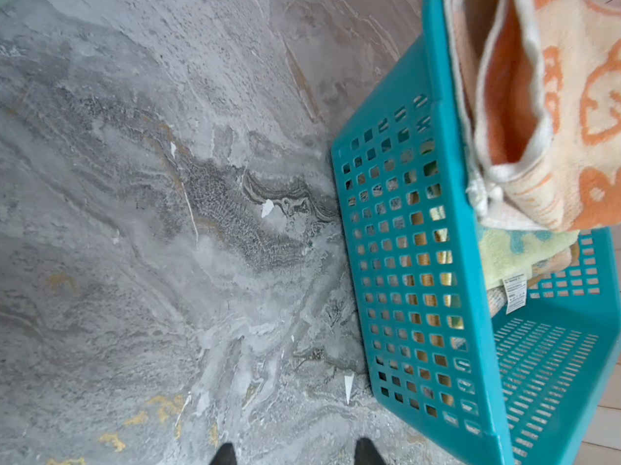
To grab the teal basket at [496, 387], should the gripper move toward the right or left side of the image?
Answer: right
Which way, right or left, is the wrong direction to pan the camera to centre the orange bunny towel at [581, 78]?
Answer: left
